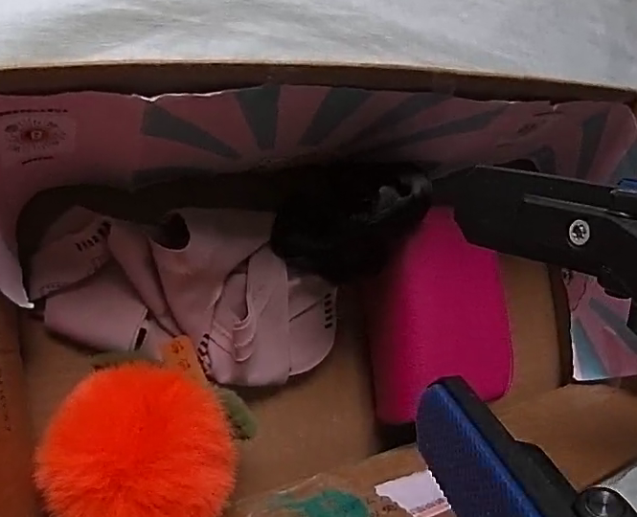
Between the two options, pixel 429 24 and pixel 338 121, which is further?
pixel 429 24

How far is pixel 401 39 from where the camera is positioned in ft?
1.253

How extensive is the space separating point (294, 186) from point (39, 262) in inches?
4.84

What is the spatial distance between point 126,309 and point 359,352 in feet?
0.391

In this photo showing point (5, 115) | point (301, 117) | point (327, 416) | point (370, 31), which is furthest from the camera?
point (370, 31)

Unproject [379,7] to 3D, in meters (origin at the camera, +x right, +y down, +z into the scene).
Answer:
(0.049, -0.169, 0.379)

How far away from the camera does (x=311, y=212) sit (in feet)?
0.895

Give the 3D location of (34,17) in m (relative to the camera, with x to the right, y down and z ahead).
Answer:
(-0.159, -0.141, 0.292)

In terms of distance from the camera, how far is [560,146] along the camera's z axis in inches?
12.22

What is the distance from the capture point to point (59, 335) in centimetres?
23.9

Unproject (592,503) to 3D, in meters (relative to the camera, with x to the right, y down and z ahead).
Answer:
(0.047, 0.039, 0.084)

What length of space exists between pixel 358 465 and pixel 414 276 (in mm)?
94

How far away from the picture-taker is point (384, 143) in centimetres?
26.9

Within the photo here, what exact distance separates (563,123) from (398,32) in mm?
148

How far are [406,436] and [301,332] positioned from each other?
8.3 centimetres

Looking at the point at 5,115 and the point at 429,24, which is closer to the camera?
the point at 5,115

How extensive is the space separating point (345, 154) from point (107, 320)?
0.131 metres

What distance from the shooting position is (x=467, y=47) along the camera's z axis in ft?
1.317

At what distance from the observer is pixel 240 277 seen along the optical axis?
27.0 cm

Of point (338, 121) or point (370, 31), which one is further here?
point (370, 31)

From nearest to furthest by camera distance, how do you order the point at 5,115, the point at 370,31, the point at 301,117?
the point at 5,115 < the point at 301,117 < the point at 370,31

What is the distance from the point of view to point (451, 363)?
0.914ft

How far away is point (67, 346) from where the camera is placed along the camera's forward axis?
0.789 feet
